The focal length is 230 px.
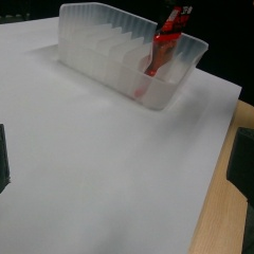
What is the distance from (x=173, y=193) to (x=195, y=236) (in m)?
0.04

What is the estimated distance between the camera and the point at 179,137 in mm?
330

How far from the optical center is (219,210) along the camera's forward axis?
0.27 m

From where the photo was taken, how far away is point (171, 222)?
21.7cm

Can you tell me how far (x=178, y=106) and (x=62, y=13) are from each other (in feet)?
0.82

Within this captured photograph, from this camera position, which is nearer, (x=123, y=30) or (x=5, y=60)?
(x=5, y=60)

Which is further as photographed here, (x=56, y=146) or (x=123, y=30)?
(x=123, y=30)

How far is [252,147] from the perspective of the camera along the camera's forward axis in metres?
0.07

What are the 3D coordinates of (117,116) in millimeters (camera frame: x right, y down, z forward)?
(-13, -14, 323)

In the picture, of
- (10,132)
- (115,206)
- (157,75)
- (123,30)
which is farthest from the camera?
(123,30)

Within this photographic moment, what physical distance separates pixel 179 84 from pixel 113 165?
0.531ft

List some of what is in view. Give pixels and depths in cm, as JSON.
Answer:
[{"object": "sachet", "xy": [163, 36], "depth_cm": 33.4}]

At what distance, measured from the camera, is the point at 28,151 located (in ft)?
0.74

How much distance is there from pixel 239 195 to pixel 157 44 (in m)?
0.23

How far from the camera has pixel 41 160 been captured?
0.22 metres

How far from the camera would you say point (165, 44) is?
35.0cm

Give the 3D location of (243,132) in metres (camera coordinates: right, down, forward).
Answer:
(0.034, 0.002, 0.073)

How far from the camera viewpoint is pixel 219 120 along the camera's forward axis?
403 mm
